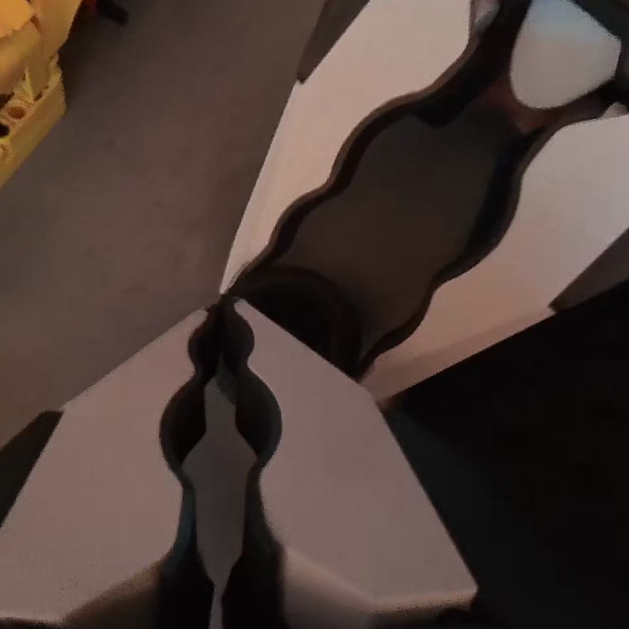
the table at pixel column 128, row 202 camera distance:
0.17 m
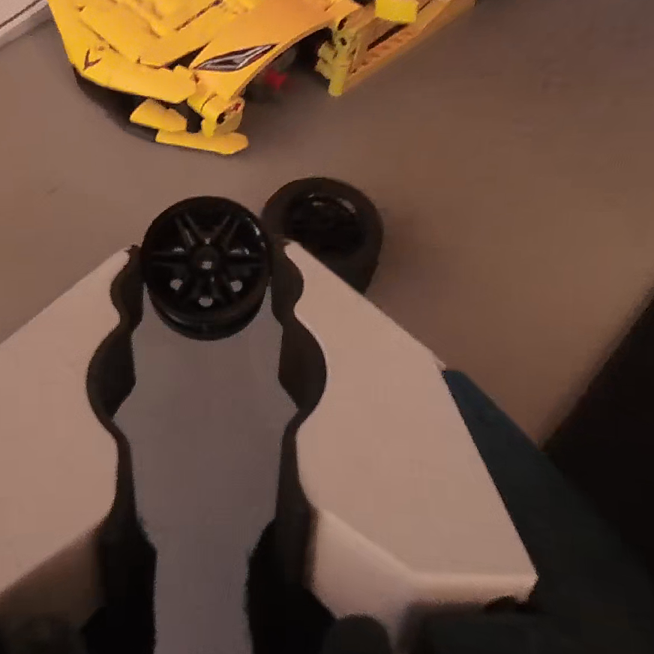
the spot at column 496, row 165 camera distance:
0.28 m
